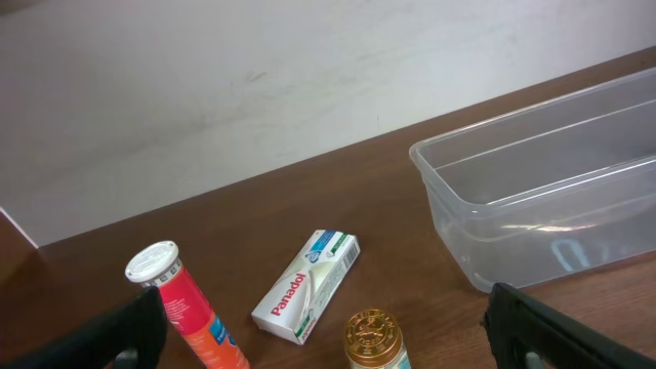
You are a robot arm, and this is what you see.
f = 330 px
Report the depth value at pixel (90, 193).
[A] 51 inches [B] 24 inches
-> [B]
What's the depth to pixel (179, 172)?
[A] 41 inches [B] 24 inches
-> [B]
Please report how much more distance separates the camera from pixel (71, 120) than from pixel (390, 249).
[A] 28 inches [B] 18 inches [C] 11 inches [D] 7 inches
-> [D]
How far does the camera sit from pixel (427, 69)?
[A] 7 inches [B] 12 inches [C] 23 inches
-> [C]
